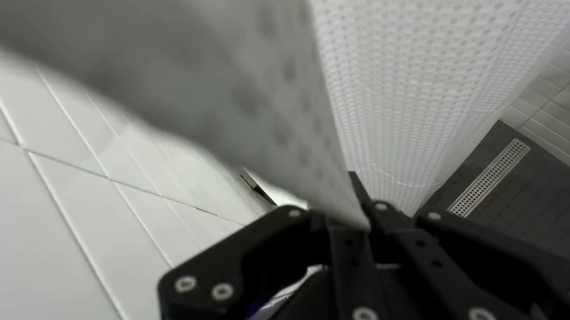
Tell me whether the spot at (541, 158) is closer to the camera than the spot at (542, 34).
nope
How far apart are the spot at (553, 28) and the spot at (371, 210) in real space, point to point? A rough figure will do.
around 369 millimetres
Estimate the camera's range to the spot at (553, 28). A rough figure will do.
around 346 millimetres
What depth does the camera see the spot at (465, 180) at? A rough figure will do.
around 1450 millimetres
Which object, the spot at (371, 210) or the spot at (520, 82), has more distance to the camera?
the spot at (520, 82)
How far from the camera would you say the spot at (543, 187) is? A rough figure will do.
around 1369 millimetres
